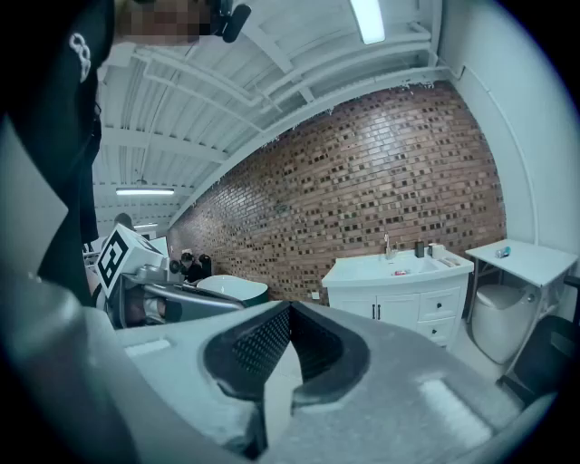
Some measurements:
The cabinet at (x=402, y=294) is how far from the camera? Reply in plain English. 67.6 centimeters.
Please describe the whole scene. A gripper with dark, textured jaws is in the foreground of a room with a patterned brick wall and a white ceiling with exposed pipes. A white vanity with a sink stands against the wall, with a white table to its right and a tub-like basin to its left. A person in dark clothing is partly visible on the left.
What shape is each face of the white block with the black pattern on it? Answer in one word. Square
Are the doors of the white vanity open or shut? The doors of the white vanity are shut.
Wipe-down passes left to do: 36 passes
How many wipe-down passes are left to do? There are 36 passes left to do.
